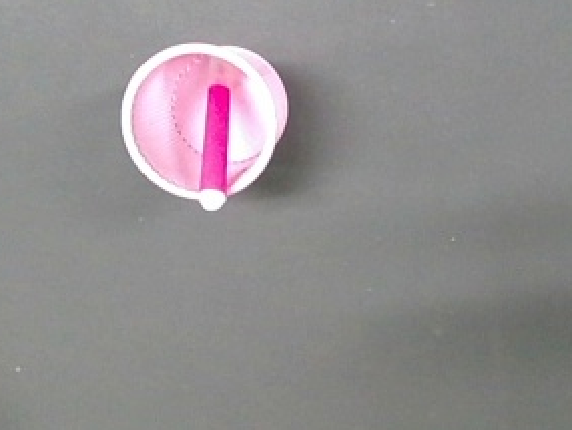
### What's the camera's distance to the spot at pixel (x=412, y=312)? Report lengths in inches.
22.5 in

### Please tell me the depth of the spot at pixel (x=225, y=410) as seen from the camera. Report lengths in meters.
0.607 m

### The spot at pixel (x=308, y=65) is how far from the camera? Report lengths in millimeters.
540 mm

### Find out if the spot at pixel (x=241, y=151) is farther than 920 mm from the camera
No

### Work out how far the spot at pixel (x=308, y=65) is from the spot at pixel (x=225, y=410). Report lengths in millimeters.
271 mm

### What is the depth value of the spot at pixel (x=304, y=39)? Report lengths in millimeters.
537 mm

